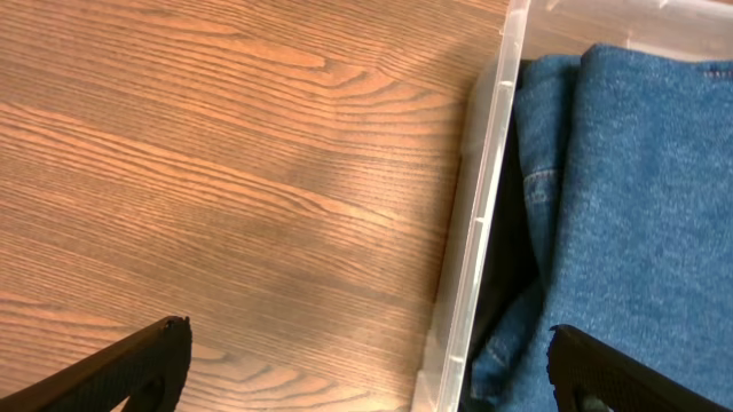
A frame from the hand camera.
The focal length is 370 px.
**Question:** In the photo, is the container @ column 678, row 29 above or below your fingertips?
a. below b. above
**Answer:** b

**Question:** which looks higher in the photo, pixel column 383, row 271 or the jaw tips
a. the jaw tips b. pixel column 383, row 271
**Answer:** b

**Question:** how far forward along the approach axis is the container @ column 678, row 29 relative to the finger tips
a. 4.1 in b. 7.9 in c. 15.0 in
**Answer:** b

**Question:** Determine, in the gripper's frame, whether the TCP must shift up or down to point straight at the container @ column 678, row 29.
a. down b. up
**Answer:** b

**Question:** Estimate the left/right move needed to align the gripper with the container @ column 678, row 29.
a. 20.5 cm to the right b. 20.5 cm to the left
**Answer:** a

